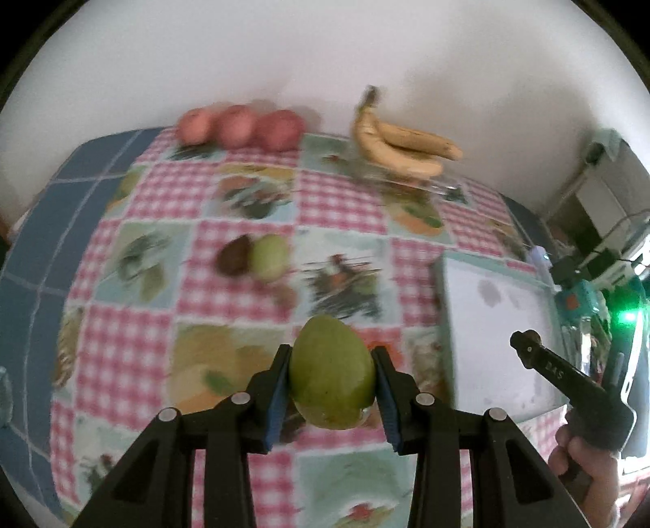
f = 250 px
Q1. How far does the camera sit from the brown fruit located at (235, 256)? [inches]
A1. 9.5

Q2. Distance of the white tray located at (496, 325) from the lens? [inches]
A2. 12.2

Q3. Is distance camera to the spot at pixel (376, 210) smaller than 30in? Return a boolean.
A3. true

